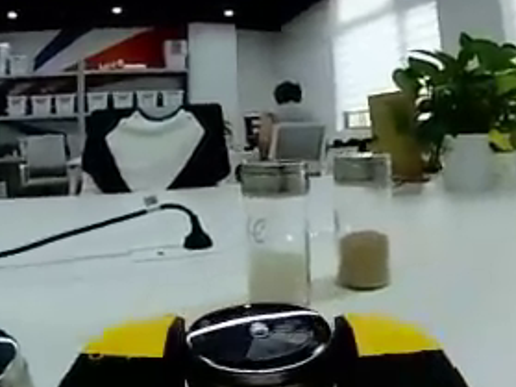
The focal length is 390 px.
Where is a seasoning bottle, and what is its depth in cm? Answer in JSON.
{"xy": [359, 173], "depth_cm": 32.6}
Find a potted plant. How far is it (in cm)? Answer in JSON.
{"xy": [470, 93], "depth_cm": 75.7}
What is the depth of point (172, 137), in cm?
117.8
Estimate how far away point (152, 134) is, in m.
1.184
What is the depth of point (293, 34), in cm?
523.1
